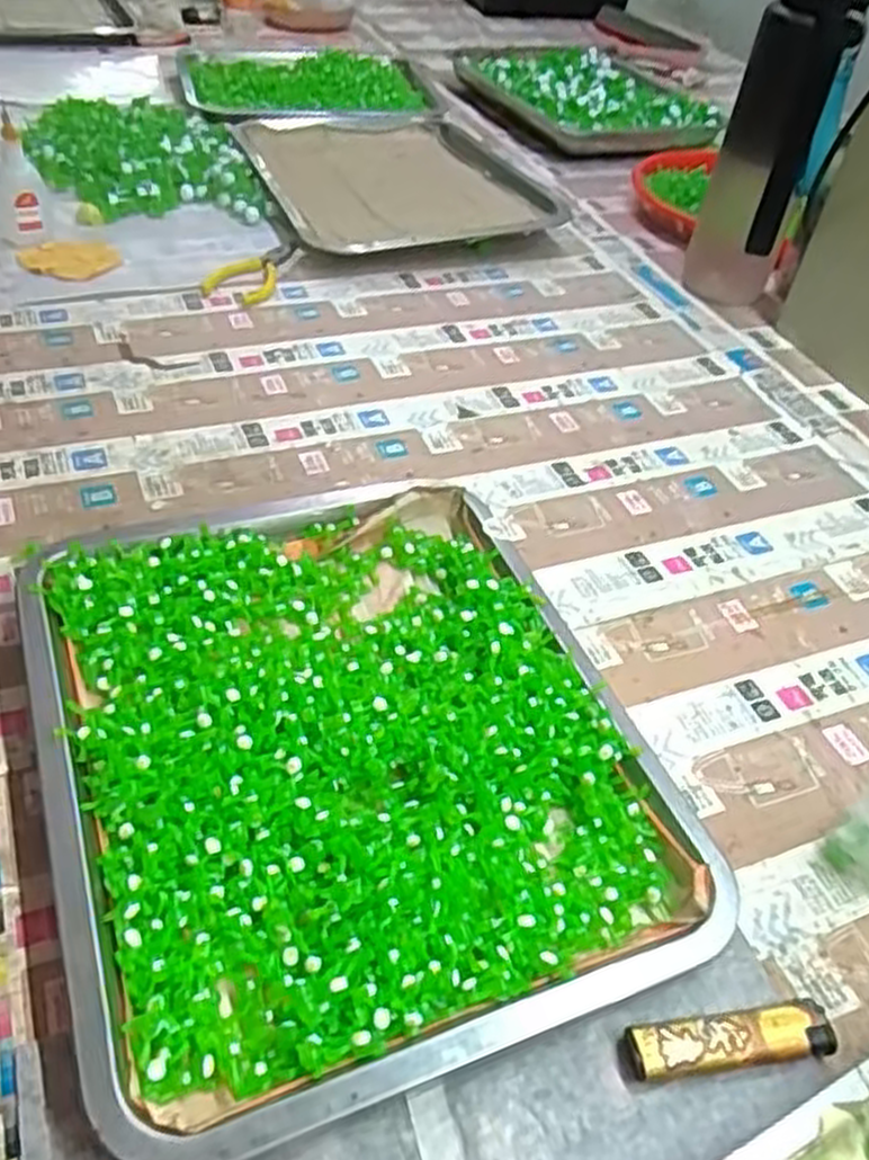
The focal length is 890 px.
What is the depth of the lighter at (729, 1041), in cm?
34.0
